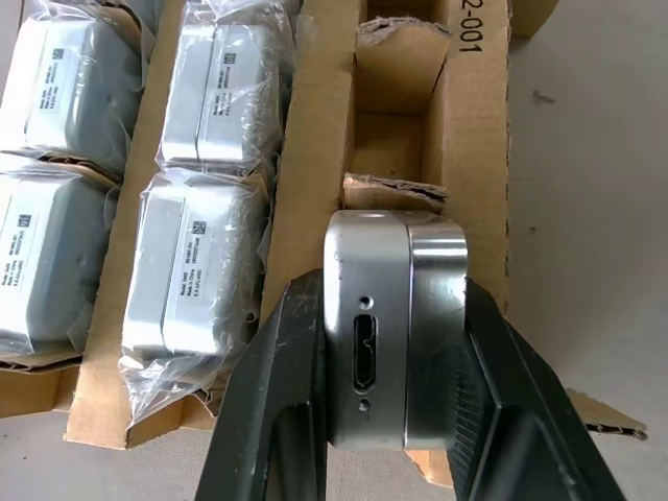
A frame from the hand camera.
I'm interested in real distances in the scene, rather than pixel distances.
The vector from the spot at pixel [487, 362] to the spot at pixel [64, 289] has a length of 3.7 in.
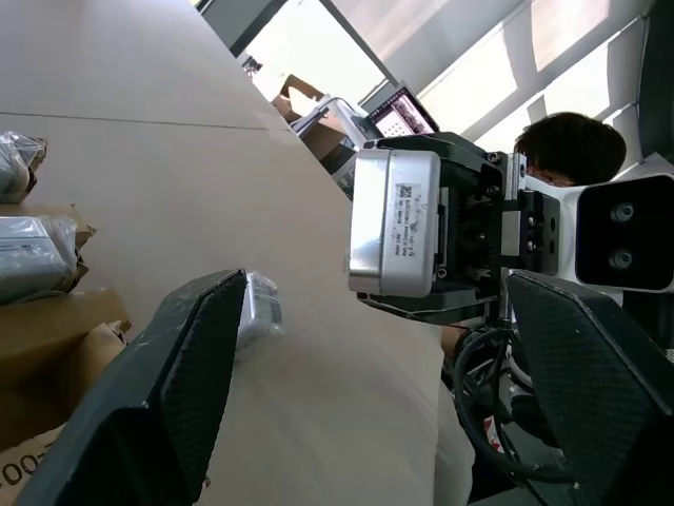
The vector from the spot at pixel [200, 338] to the spot at pixel [28, 167] has a length of 5.8 in.
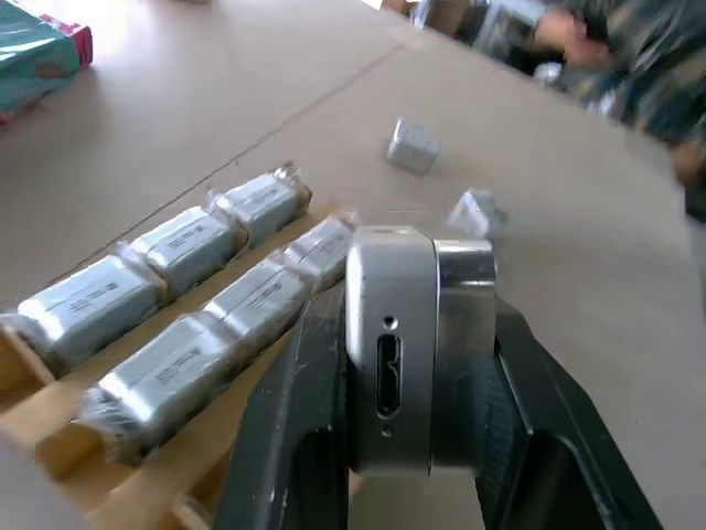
The vector from the spot at pixel [96, 332] to the spot at pixel [228, 314] has a length of 1.8 in.
